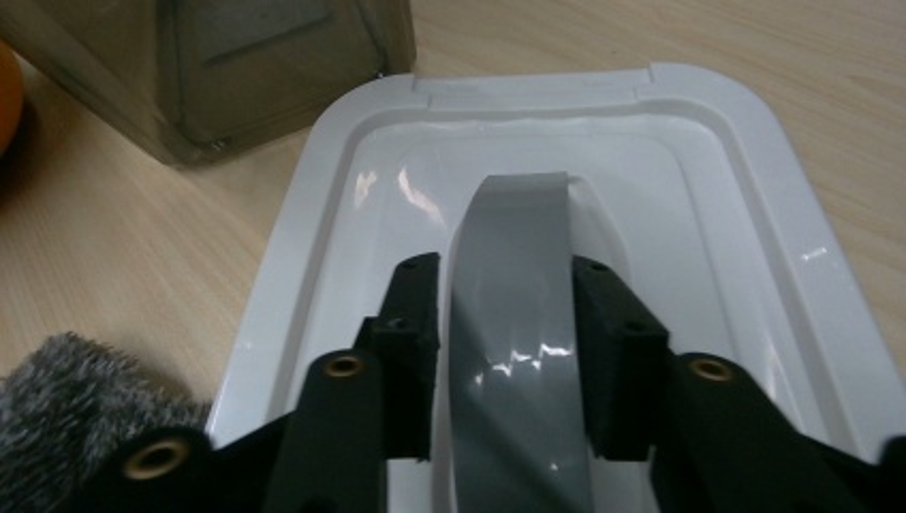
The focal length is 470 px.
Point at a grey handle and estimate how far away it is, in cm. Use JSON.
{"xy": [513, 321], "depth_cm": 8.3}
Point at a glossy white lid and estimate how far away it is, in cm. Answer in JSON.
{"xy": [751, 266], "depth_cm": 14.2}
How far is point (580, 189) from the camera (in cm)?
16.4
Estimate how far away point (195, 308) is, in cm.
16.6
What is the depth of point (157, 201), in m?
0.196
